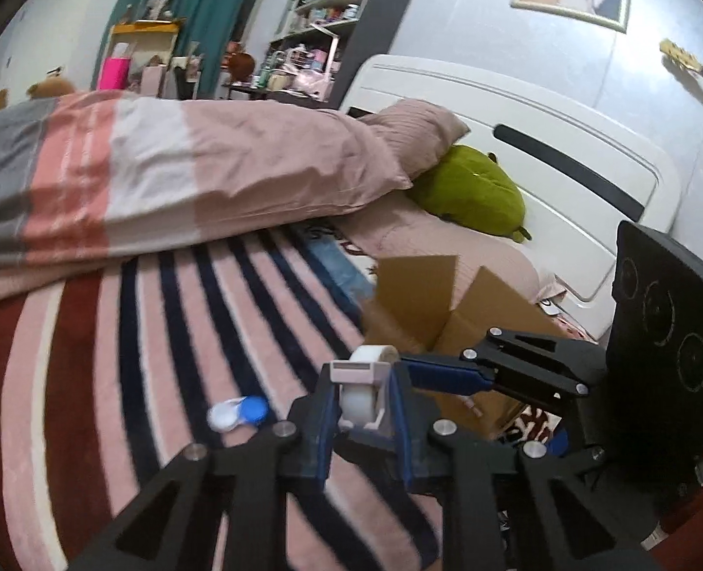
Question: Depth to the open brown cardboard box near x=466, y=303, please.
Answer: approx. 347 millimeters

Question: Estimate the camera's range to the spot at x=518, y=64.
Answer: approx. 780 millimeters

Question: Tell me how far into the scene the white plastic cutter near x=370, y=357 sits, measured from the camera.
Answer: approx. 115 millimeters

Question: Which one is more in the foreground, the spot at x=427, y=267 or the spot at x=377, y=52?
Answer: the spot at x=427, y=267

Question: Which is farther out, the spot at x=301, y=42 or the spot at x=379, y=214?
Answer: the spot at x=301, y=42

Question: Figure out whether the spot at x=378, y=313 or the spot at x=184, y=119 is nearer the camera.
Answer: the spot at x=378, y=313

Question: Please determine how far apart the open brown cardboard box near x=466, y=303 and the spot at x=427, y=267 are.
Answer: approx. 80 millimeters

